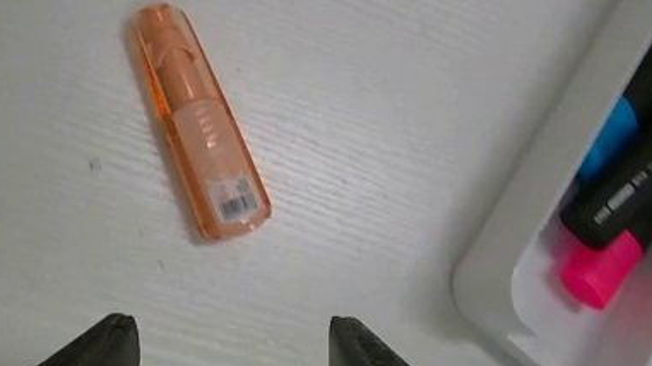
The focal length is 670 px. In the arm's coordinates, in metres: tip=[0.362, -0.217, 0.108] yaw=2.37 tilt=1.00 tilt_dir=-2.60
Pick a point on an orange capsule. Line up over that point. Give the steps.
Orange capsule: at (221, 178)
Going straight down, the gripper lands at: (145, 318)
Gap right in the picture ~ 0.023 m
Gap up in the picture ~ 0.048 m
Picture right, in the arm's axes = (cos(yaw), sin(yaw)) = (cos(2.37), sin(2.37)) = (-0.717, 0.697)
Picture up, in the arm's axes = (-sin(yaw), cos(yaw)) = (-0.697, -0.717)
Move = gap right * picture right + gap up * picture up = 0.023 * (-0.717, 0.697) + 0.048 * (-0.697, -0.717) = (-0.050, -0.018) m
New position = tip + move = (0.362, -0.217) + (-0.050, -0.018) = (0.312, -0.235) m
Length of the move = sqrt((-0.050)**2 + (-0.018)**2) = 0.053 m
Lined up before moving (within 0.02 m)? 0.053 >= 0.02, so no
